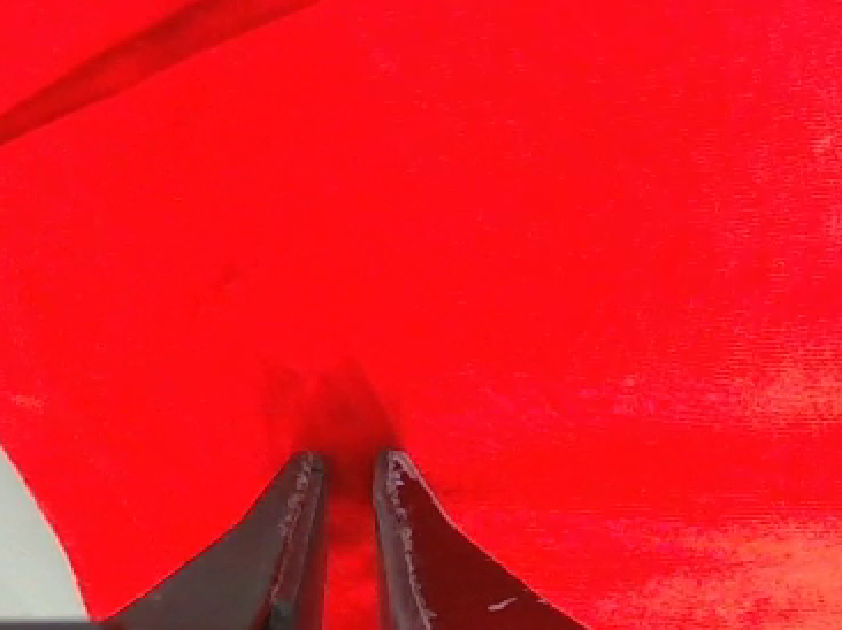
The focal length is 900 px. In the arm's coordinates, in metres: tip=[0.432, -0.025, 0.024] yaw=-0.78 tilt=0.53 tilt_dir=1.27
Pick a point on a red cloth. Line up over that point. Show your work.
Red cloth: at (638, 208)
Spot straight below the gripper: (346, 475)
Gap right in the picture ≈ 0.041 m
Gap up in the picture ≈ 0.047 m
Picture right, in the arm's axes = (cos(yaw), sin(yaw)) = (cos(-0.78), sin(-0.78)) = (0.711, -0.703)
Picture up, in the arm's axes = (-sin(yaw), cos(yaw)) = (0.703, 0.711)
Move = gap right × picture right + gap up × picture up = 0.041 × (0.711, -0.703) + 0.047 × (0.703, 0.711) = (0.062, 0.005) m
Target = tip + move = (0.432, -0.025) + (0.062, 0.005) = (0.494, -0.020) m
Distance to move = √(0.062² + 0.005²) = 0.062 m
Lined up before moving (within 0.02 m)? 0.062 ≥ 0.02, so no
